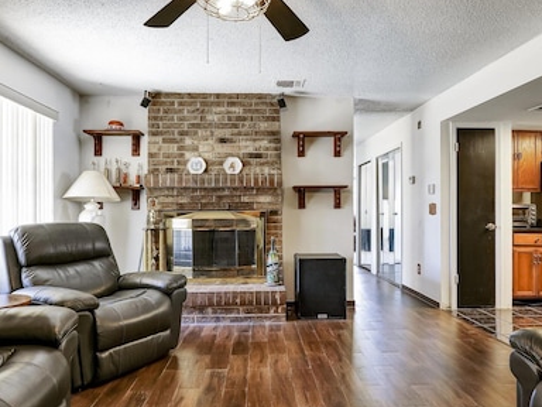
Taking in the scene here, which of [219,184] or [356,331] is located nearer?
[356,331]

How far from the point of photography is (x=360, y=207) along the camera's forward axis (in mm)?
8425

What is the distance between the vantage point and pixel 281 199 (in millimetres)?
4910

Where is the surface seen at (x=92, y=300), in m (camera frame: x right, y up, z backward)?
(-1.09, -0.59, -2.73)

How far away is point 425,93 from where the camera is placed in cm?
480

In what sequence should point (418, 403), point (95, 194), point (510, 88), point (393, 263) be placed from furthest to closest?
point (393, 263), point (95, 194), point (510, 88), point (418, 403)

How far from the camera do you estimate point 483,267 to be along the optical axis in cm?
481

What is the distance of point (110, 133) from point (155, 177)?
693mm

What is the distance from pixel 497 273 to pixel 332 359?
2.58 meters

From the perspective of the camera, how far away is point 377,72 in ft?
13.2

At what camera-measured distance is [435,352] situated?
11.1 feet

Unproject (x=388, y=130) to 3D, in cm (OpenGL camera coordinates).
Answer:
(176, 109, -661)

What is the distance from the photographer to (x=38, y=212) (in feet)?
13.3

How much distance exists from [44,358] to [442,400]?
6.90ft

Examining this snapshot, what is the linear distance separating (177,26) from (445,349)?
10.2ft

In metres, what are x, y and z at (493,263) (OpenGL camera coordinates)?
(2.41, -0.65, -4.82)

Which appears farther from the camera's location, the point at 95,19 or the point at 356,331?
the point at 356,331

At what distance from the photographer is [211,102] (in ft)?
15.9

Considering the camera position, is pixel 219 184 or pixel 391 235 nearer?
pixel 219 184

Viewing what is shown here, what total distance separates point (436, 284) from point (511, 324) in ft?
2.82

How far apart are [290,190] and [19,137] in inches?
107

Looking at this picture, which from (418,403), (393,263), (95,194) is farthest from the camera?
(393,263)

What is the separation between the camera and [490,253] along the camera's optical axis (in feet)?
15.8
